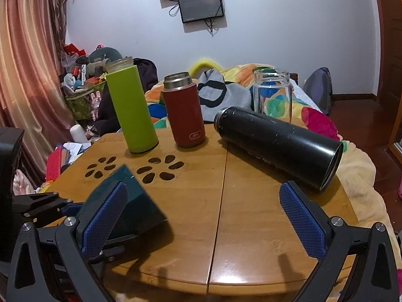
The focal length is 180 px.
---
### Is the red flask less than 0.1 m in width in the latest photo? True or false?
True

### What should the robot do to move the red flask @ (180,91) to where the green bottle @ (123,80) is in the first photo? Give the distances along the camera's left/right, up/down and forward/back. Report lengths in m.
Left 0.100 m, up 0.023 m and back 0.000 m

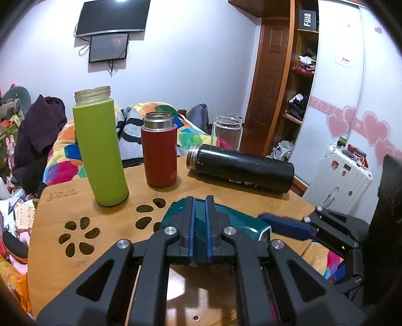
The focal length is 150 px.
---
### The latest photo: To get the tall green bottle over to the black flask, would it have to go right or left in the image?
Right

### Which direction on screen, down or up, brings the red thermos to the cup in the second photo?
Down

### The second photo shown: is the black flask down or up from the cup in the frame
Up

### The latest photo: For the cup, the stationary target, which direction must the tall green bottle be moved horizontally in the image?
Right

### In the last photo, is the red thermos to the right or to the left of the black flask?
Left

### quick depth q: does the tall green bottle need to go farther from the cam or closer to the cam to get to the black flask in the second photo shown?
Farther

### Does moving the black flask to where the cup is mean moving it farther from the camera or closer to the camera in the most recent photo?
Closer

